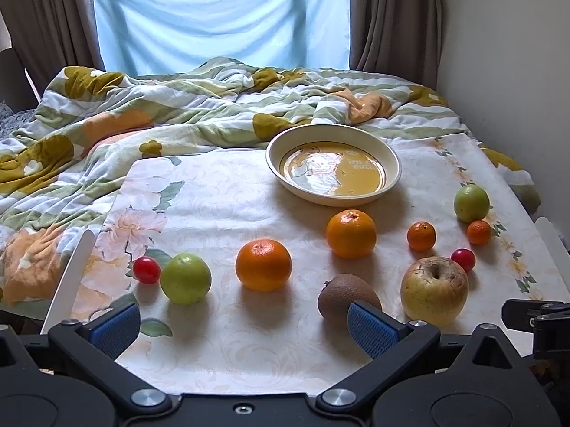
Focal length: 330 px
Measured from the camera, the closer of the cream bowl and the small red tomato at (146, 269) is the small red tomato.
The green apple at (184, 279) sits 30.6 cm from the camera.
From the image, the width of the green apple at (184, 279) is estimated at 5.1 cm.
